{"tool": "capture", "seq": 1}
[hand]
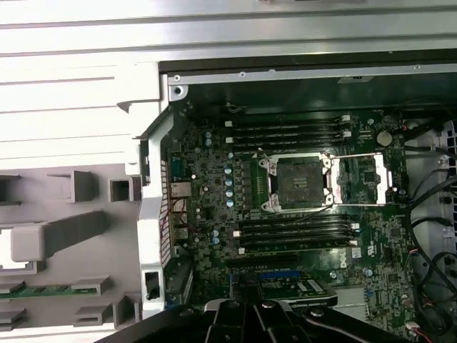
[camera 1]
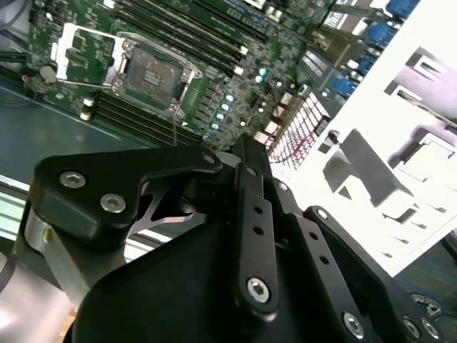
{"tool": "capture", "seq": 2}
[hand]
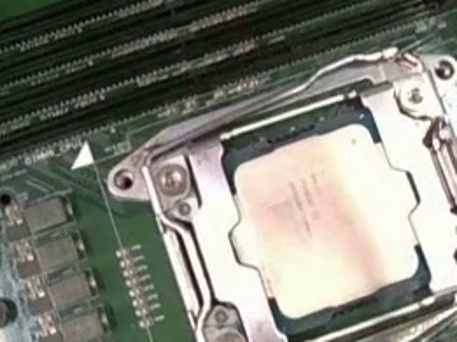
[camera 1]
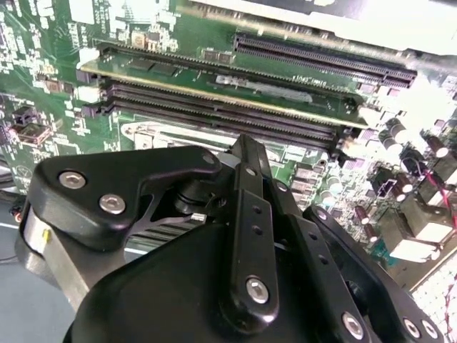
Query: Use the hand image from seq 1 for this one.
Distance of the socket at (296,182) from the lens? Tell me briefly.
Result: It's roughly 14.3 in from the lens.
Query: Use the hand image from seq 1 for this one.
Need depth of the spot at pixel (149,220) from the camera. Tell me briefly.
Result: Roughly 8.3 in.
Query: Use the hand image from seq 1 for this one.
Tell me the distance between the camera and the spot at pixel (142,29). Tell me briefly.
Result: Somewhere near 15.2 in.
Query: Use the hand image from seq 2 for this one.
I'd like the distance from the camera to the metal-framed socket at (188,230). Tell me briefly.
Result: Close to 7.2 in.
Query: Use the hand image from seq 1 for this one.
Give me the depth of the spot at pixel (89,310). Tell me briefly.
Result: About 14.0 in.
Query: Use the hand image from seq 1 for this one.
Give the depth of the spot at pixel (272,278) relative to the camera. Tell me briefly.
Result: 13.5 in, roughly.
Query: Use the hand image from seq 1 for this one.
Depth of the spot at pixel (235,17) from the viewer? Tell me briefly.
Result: 15.3 in, roughly.
